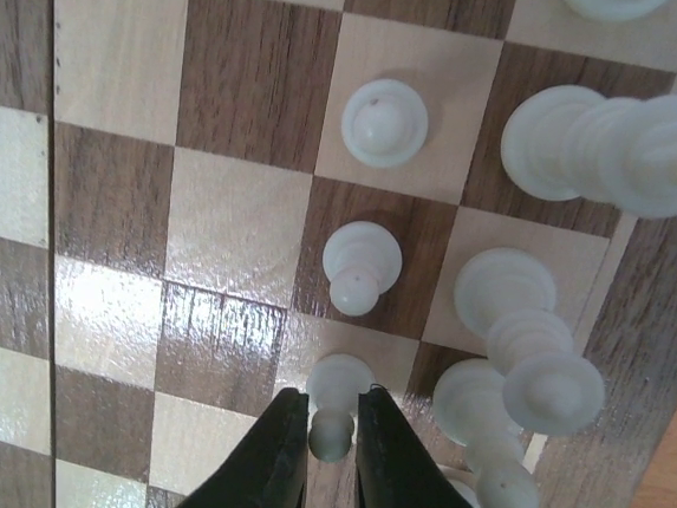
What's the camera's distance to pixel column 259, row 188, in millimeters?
Pixel column 259, row 188 sits about 96mm away.
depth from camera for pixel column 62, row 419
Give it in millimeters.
Somewhere near 122mm.
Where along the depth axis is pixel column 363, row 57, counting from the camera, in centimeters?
It's 8.6cm away.
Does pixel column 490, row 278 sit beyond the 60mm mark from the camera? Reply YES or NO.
YES.
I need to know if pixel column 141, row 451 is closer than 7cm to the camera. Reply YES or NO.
NO.
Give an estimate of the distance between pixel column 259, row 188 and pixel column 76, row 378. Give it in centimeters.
Somewhere around 7.2cm.
